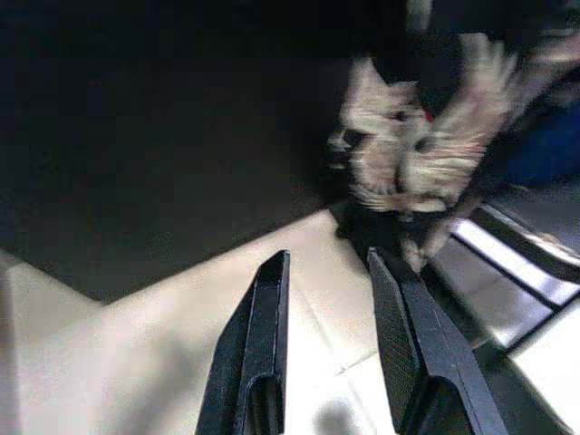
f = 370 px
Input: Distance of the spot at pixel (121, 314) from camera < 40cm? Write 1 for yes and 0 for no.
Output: 0
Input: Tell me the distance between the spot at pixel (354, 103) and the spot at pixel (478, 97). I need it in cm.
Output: around 13.9cm
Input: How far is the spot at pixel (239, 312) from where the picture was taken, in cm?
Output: around 8.1cm
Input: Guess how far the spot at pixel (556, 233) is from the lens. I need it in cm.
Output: around 38.1cm
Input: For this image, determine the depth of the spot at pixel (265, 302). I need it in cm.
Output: around 8.1cm
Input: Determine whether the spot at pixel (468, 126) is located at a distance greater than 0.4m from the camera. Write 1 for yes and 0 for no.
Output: 0
